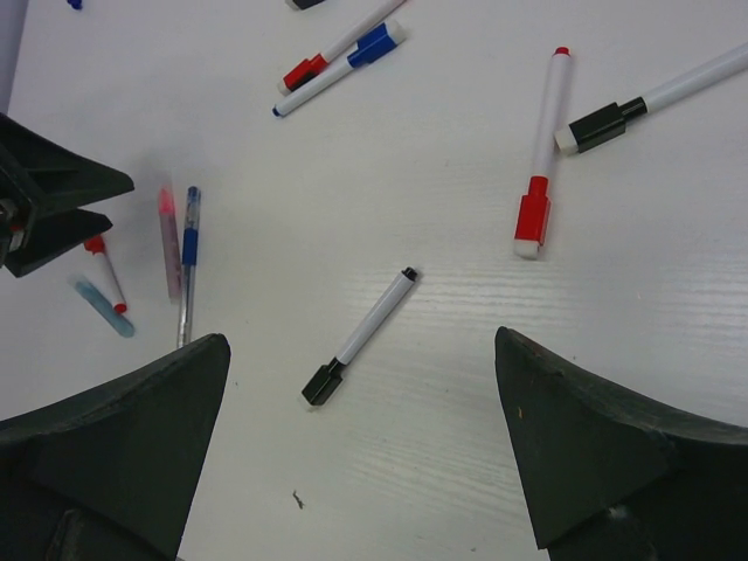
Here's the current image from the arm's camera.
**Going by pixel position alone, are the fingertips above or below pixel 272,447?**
In the image, the fingertips are above pixel 272,447.

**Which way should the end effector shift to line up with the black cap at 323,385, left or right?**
My answer: left.

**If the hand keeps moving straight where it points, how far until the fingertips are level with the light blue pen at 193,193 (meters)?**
Estimated 0.221 m.

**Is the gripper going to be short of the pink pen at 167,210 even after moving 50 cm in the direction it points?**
No.

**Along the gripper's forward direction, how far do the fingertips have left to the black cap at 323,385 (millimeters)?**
Roughly 52 mm ahead of the tips.

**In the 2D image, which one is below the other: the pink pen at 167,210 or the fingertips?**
In the 2D image, the fingertips are below the pink pen at 167,210.

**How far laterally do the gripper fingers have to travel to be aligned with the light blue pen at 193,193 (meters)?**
Should be 0.145 m to the left.

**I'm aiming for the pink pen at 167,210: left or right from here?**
Looks like left.

